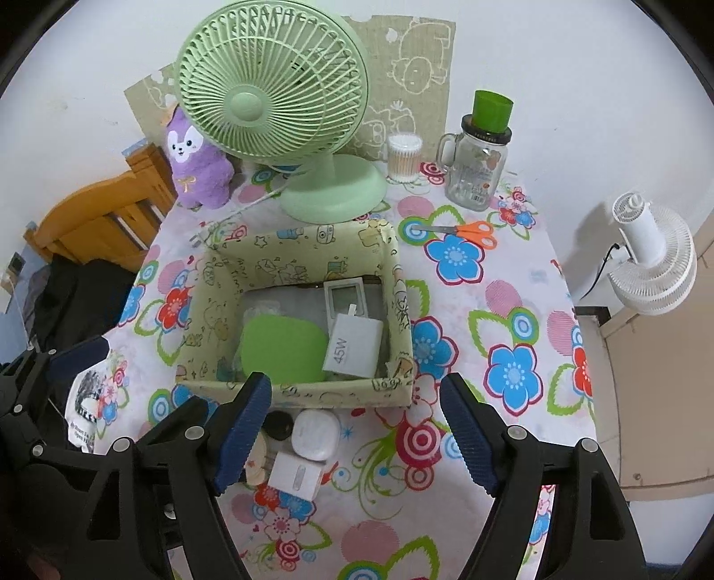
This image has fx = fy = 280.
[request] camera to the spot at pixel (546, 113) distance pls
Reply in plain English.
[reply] Somewhere near 314 mm.
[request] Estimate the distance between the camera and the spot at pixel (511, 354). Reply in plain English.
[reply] Roughly 276 mm.
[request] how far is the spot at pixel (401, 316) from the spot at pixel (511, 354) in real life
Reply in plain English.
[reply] roughly 169 mm
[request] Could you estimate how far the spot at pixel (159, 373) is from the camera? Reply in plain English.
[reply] Close to 294 mm.
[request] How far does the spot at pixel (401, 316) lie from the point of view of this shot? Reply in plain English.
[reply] Roughly 204 mm.
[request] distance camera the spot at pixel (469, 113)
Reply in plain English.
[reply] Looks like 358 mm.
